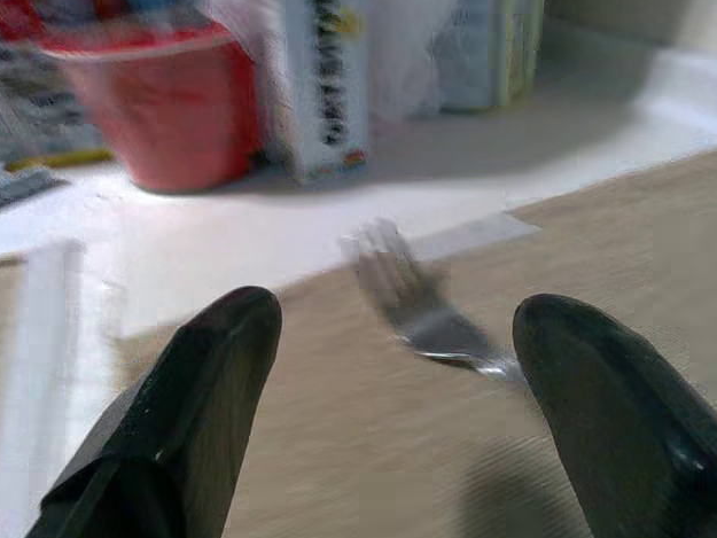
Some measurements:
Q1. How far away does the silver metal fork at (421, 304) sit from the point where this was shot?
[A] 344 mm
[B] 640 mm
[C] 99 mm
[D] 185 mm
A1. D

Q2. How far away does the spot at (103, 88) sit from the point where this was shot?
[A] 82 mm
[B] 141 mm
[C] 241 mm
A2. C

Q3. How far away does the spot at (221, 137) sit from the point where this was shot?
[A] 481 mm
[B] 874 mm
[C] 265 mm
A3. C

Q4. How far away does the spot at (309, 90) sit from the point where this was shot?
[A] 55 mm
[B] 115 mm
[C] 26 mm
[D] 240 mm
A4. D

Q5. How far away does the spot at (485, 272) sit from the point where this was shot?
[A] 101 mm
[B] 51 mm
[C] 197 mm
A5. C

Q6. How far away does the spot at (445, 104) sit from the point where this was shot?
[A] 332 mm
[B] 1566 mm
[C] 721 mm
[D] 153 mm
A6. A

